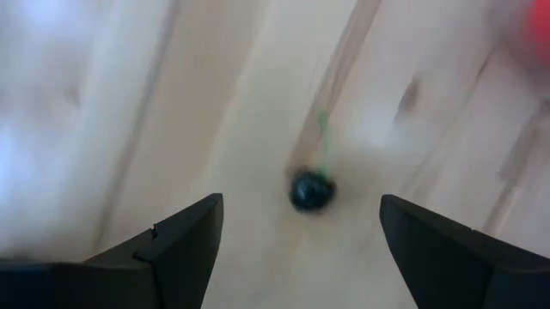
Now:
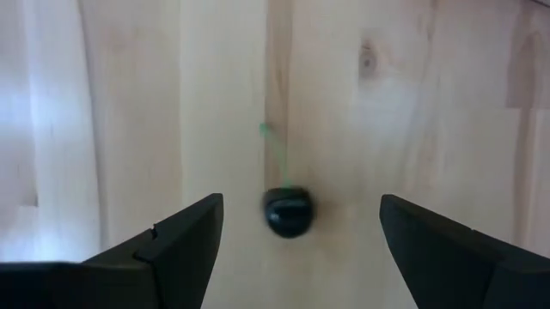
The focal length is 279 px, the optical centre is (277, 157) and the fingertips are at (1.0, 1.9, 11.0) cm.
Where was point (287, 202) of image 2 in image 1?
[313, 184]
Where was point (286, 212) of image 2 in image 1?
[311, 191]
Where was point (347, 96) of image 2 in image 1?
[384, 120]
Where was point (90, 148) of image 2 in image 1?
[143, 83]
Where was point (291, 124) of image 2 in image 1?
[330, 125]
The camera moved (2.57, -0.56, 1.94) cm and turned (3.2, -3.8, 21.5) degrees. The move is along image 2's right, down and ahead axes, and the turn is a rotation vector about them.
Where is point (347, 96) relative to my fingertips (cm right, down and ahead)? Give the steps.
Same point in image 1: (384, 120)
Lens distortion: small
Without the rotation = (384, 120) rotated by (-3.2, 3.8, -21.5) degrees = (385, 94)
Parallax in x = 385 − 347 = 38 px
Pixels from centre = 385 − 277 = 108 px
Depth = (focal length × move right − pixels from centre × move ahead) ÷ parallax = (279 × 2.57 − 108 × 1.94) ÷ 38 = (717.03 − 209.52) ÷ 38 = 507.51 ÷ 38 = 13.4 cm
Right of the camera = (x − centre x) × depth ÷ focal length = (347 − 277) × 13.4 ÷ 279 = 3.4 cm
Down from the camera = (y − centre y) × depth ÷ focal length = (96 − 157) × 13.4 ÷ 279 = -2.9 cm
From the fingertips = (right, down, depth) − fingertips = (3.4, -2.9, 13.4) − (1.0, 1.9, 11.0) = (2.4, -4.8, 2.4) cm
Between the fingers? no
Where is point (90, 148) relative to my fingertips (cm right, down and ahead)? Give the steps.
Same point in image 1: (143, 83)
Lens distortion: small
Without the rotation = (143, 83) rotated by (-3.2, 3.8, -21.5) degrees = (152, 150)
Parallax in x = 152 − 90 = 62 px
Pixels from centre = 152 − 277 = -125 px
Depth = (focal length × move right − pixels from centre × move ahead) ÷ parallax = (279 × 2.57 − (-125) × 1.94) ÷ 62 = (717.03 − (-242.5)) ÷ 62 = 959.53 ÷ 62 = 15.5 cm
Right of the camera = (x − centre x) × depth ÷ focal length = (90 − 277) × 15.5 ÷ 279 = -10.4 cm
Down from the camera = (y − centre y) × depth ÷ focal length = (148 − 157) × 15.5 ÷ 279 = -0.5 cm
From the fingertips = (right, down, depth) − fingertips = (-10.4, -0.5, 15.5) − (1.0, 1.9, 11.0) = (-11.4, -2.4, 4.5) cm
Between the fingers? no
